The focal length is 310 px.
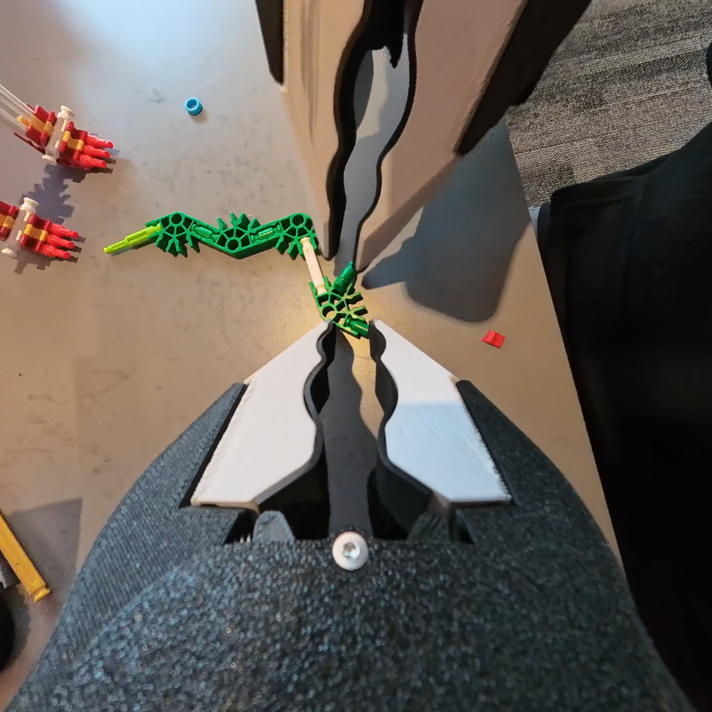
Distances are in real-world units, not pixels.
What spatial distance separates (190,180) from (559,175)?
3.598 feet

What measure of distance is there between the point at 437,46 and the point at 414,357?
87mm

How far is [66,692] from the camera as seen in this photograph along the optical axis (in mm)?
38

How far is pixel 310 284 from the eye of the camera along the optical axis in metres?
0.161

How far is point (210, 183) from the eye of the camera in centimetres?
17.9

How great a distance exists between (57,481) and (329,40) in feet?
0.771

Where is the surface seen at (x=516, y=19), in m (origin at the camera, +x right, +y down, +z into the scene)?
(0.039, -0.083, 0.075)

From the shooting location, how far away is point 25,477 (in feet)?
0.551

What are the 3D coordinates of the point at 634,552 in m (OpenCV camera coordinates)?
(0.136, 0.096, 0.150)

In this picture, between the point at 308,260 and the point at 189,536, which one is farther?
the point at 308,260

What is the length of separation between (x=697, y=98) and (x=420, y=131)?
4.703 ft

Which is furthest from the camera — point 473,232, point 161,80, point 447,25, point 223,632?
point 161,80

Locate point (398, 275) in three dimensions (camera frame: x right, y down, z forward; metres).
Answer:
(0.023, -0.043, 0.162)

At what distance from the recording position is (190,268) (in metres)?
0.174

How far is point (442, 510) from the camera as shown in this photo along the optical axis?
0.206ft

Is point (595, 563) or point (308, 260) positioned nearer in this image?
point (595, 563)

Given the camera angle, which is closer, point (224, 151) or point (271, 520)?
point (271, 520)

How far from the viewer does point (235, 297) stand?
16.9 cm

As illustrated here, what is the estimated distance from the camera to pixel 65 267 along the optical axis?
0.595 feet

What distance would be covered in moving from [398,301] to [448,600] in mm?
133

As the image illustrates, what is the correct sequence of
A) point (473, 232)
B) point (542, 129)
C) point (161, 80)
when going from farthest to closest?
point (542, 129), point (161, 80), point (473, 232)

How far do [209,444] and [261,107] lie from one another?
20.2 centimetres

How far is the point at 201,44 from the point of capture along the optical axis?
0.191m
